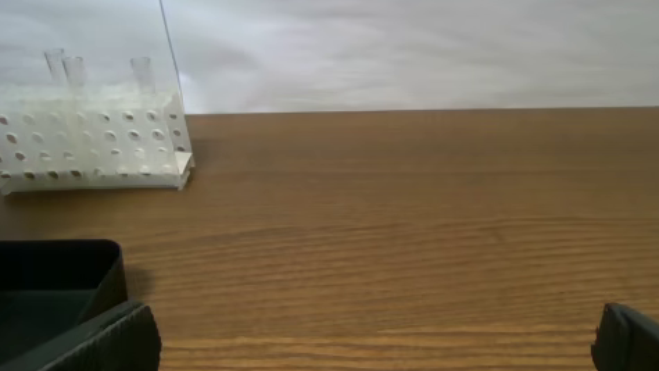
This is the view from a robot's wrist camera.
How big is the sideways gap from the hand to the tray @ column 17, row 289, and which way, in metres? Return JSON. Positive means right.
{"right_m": -0.271}
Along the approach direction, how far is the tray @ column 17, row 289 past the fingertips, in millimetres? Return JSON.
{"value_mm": 183}
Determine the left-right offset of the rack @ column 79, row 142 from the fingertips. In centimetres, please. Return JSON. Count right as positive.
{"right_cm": -29.1}
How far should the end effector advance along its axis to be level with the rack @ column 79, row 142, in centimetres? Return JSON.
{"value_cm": 32.7}
